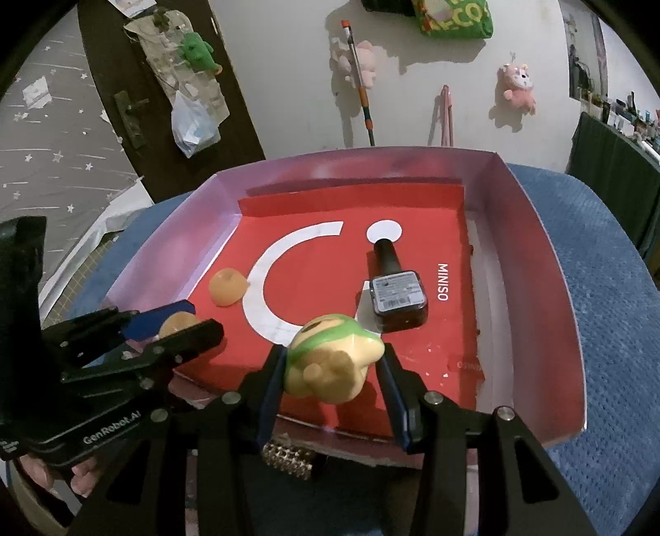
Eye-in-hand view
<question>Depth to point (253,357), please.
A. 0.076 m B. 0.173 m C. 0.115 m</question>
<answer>B.</answer>
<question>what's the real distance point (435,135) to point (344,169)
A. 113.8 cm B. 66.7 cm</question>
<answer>A.</answer>
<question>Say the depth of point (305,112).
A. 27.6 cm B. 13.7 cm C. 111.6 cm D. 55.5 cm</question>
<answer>C.</answer>
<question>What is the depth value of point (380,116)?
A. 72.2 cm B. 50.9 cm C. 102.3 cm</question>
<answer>C.</answer>
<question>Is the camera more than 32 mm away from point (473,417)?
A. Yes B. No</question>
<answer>A.</answer>
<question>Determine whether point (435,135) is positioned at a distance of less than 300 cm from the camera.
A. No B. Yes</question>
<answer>B.</answer>
